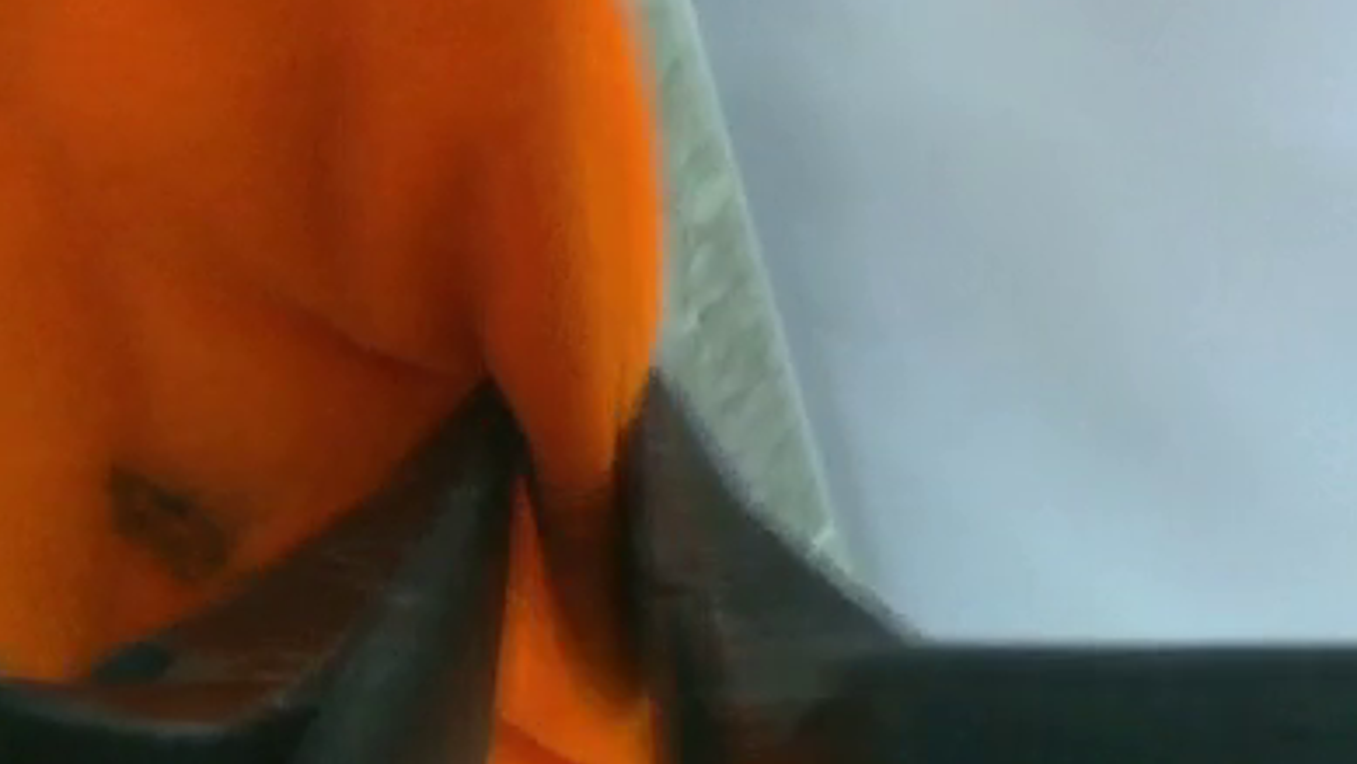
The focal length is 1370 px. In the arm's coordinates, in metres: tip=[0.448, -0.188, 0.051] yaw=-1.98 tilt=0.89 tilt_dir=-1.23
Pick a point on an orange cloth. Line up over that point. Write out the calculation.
Orange cloth: pixel (54, 43)
Going straight down, the gripper lands at: (381, 320)
Offset right in the image: about -0.038 m
Offset up in the image: about 0.040 m
Image right, in the arm's axes = (cos(yaw), sin(yaw)) = (cos(-1.98), sin(-1.98)) = (-0.398, -0.917)
Image up, in the arm's axes = (-sin(yaw), cos(yaw)) = (0.917, -0.398)
Move = offset right * image right + offset up * image up = -0.038 * (-0.398, -0.917) + 0.040 * (0.917, -0.398) = (0.052, 0.019) m
New position = tip + move = (0.448, -0.188) + (0.052, 0.019) = (0.500, -0.169) m
Distance to move = sqrt(0.052^2 + 0.019^2) = 0.055 m
Lined up to begin with (within 0.02 m)? 0.055 >= 0.02, so no
